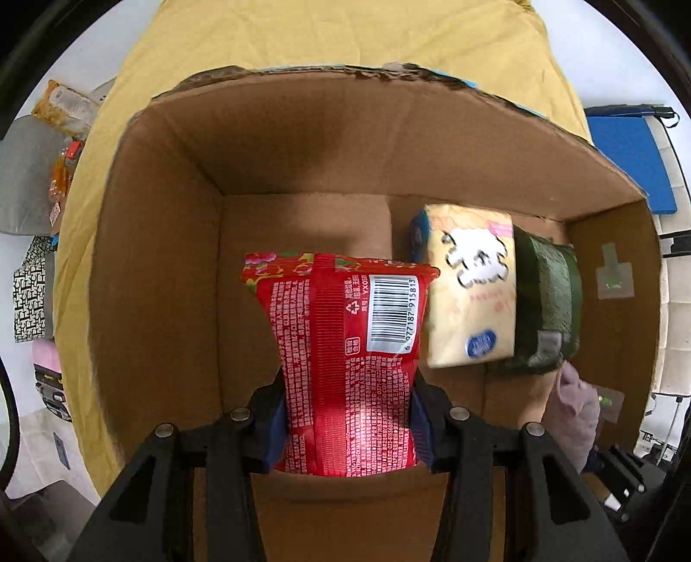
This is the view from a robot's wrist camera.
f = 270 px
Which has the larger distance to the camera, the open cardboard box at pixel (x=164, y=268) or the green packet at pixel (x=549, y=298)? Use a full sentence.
Of the two, the open cardboard box at pixel (x=164, y=268) and the green packet at pixel (x=549, y=298), the farther is the green packet.
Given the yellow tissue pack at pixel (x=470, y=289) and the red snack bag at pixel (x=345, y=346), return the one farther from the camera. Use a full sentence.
Between the red snack bag at pixel (x=345, y=346) and the yellow tissue pack at pixel (x=470, y=289), the one that lies farther from the camera is the yellow tissue pack.
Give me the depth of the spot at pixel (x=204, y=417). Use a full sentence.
The z-distance from the camera to the spot at pixel (x=204, y=417) is 12.8 centimetres.
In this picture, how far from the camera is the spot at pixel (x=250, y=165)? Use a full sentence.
In this image, the depth of the spot at pixel (x=250, y=165) is roughly 12.5 centimetres.
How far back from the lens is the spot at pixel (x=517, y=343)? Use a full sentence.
Measured from the camera, the spot at pixel (x=517, y=343) is 14.5 centimetres away.
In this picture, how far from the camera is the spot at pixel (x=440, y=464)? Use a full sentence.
Judging by eye, the spot at pixel (x=440, y=464) is 6.3 centimetres from the camera.
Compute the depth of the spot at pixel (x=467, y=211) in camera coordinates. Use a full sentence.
From the viewpoint of this photo, the spot at pixel (x=467, y=211) is 13.3 centimetres away.
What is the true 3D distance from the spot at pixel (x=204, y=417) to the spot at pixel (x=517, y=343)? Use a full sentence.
As the crow flies, the spot at pixel (x=204, y=417) to the spot at pixel (x=517, y=343) is 20.0 centimetres.
